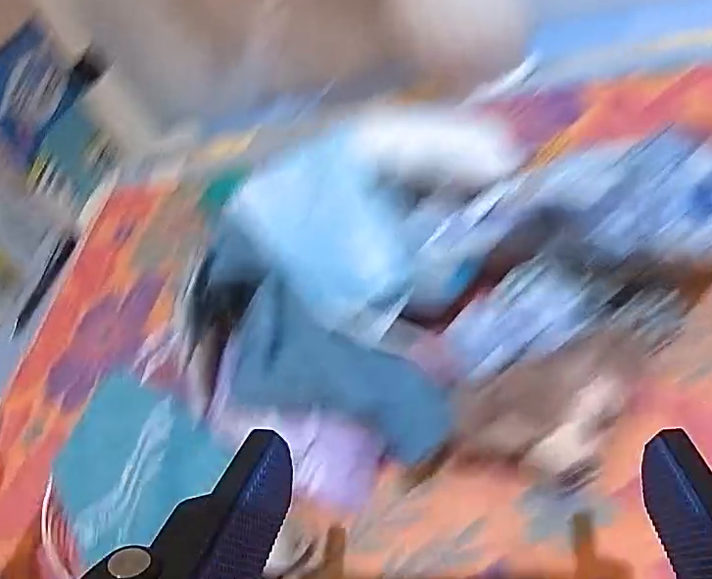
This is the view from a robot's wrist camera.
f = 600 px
Query: the depth at pixel (x=213, y=399)?
(A) 0.069 m (B) 0.258 m (C) 0.134 m (D) 0.498 m
Result: B
Query: Give the depth of pixel (x=537, y=313) relative to the camera.
(A) 0.241 m (B) 0.121 m (C) 0.171 m
Result: C
Query: Is pixel (x=448, y=476) more in the foreground than pixel (x=53, y=501)?
(A) Yes (B) No
Result: A
Query: how far away is pixel (x=624, y=19) from the camera in this shot
(A) 0.842 m (B) 0.382 m (C) 0.258 m (D) 0.567 m
Result: B
Query: Please tell me the depth of pixel (x=361, y=72) as seen from the camera.
(A) 0.522 m (B) 0.342 m
Result: A
Query: From this vantage point, how far off is pixel (x=339, y=0)?
(A) 0.928 m (B) 1.812 m (C) 0.244 m (D) 0.476 m
Result: D
